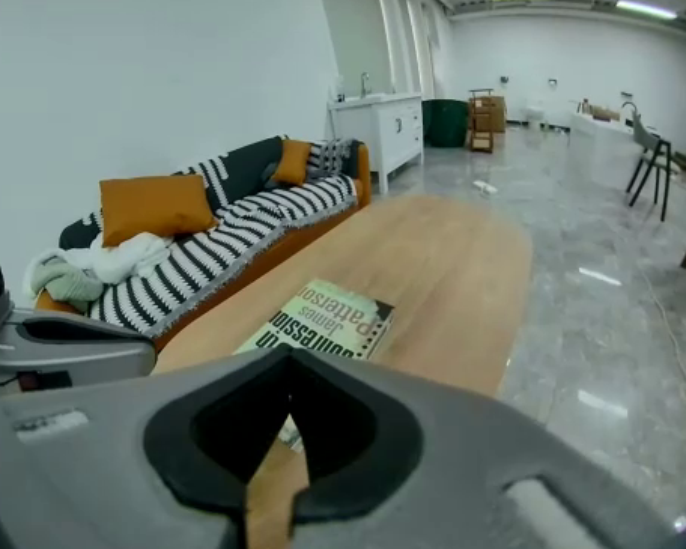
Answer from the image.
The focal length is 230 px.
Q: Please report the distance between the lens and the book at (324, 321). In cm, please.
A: ~37.2 centimetres
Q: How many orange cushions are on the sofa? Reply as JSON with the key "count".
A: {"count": 2}
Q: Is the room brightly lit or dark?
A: The room is brightly lit, with light reflecting off the shiny floor.
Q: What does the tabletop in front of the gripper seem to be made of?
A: Light-coloured wood
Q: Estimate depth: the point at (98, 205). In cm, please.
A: ~69.9 centimetres
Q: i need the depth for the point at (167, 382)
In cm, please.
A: ~5.8 centimetres
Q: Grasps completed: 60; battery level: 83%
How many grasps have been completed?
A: 60 grasps
